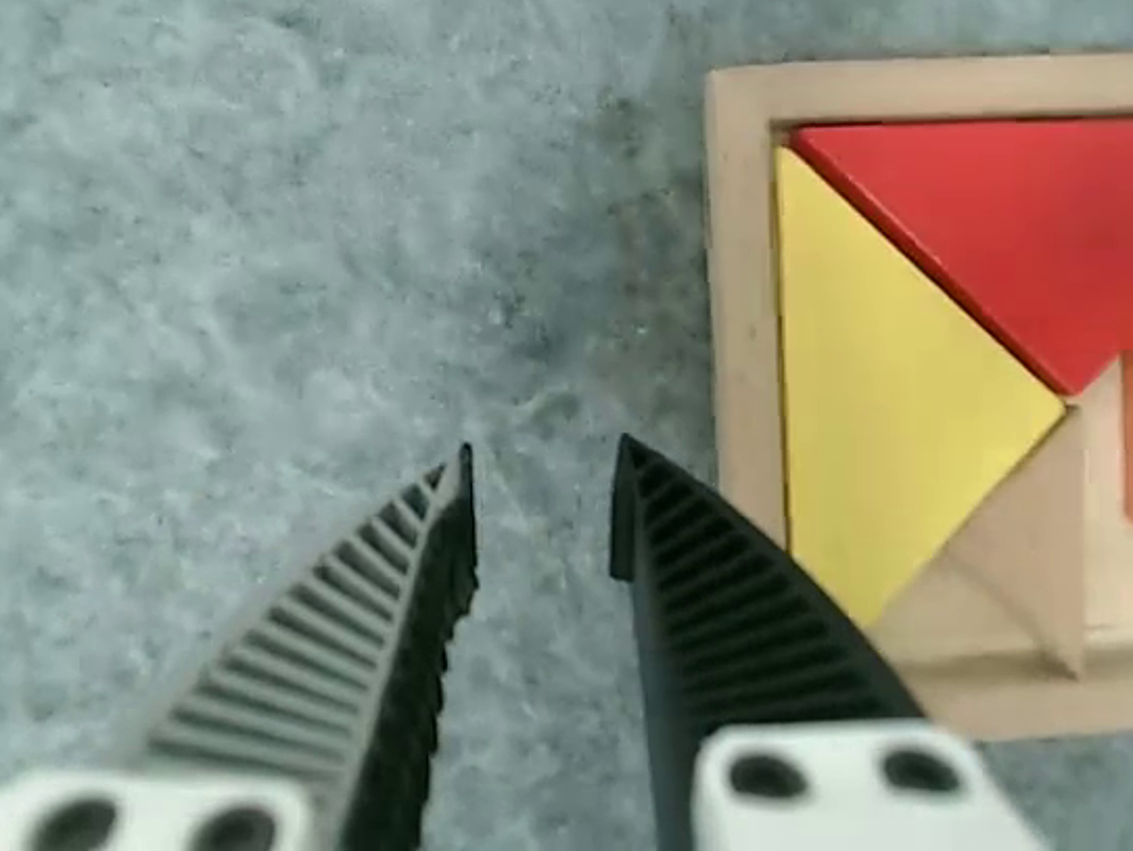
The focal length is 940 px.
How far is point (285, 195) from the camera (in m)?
0.171
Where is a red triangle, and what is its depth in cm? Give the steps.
Location: (1067, 228)
Edge pixels: (1020, 122), (1027, 365)
Span in the image = sqrt((1027 - 1020)^2 + (365 - 122)^2) = 243 px
Physical span: about 4.3 cm
Distance from the camera = focal length * physical span / span in the image = 940 * 4.3 / 243 = 16.6 cm
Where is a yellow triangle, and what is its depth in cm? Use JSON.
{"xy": [912, 410], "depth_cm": 16.5}
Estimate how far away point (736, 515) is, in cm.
11.3
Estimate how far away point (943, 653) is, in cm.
17.3
